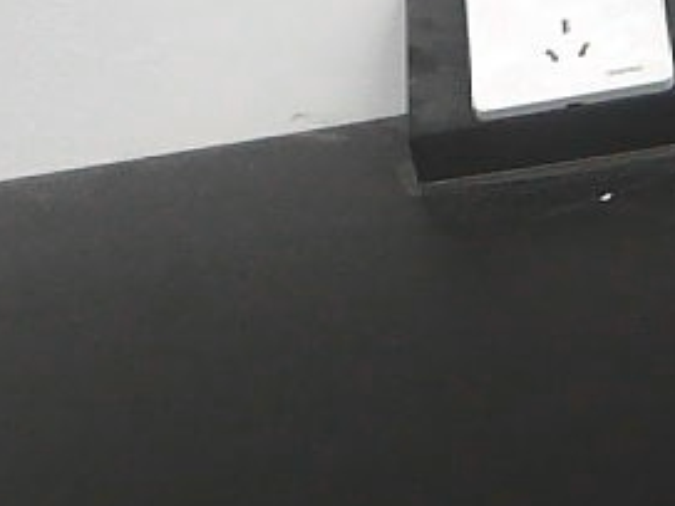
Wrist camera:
(1) What's the depth to the white wall socket at <574, 23> (cm)? Leave out the unit.
Solution: 53.3
